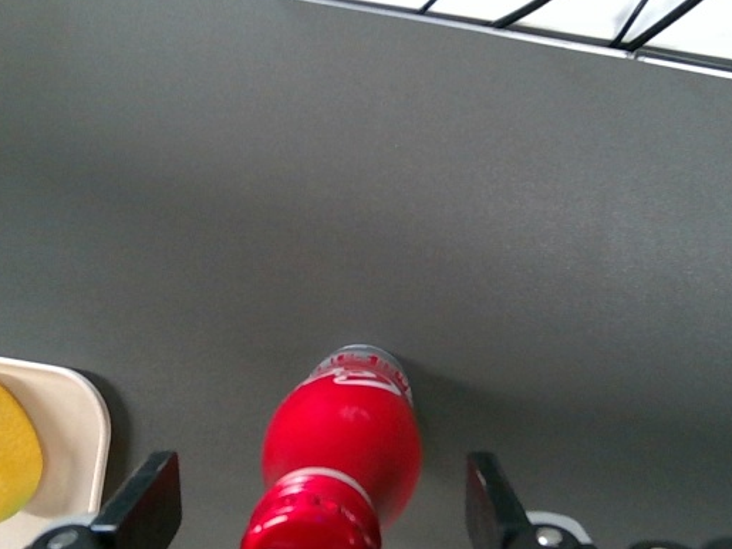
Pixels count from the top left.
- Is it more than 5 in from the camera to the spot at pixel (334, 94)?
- Yep.
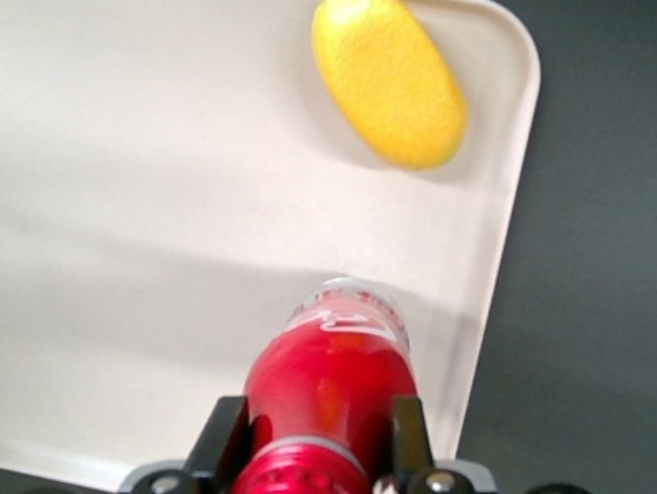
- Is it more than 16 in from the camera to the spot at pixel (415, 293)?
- Nope.
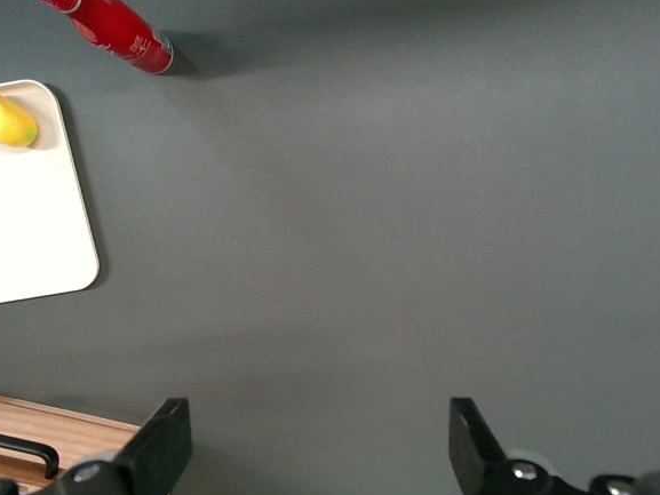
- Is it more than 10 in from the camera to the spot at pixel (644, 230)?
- Yep.
